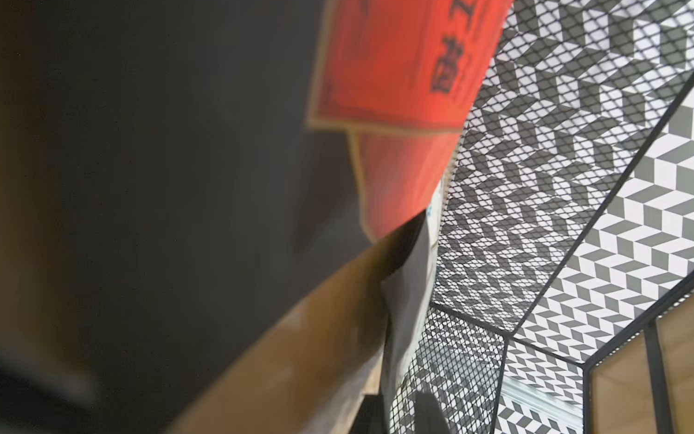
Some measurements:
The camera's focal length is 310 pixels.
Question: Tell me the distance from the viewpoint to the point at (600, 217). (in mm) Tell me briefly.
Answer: The camera depth at the point at (600, 217) is 325 mm.

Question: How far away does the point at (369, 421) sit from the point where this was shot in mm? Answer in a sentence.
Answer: In camera coordinates, the point at (369, 421) has a depth of 79 mm.

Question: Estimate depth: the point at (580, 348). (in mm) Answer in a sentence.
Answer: Relative to the camera, the point at (580, 348) sits at a depth of 498 mm.

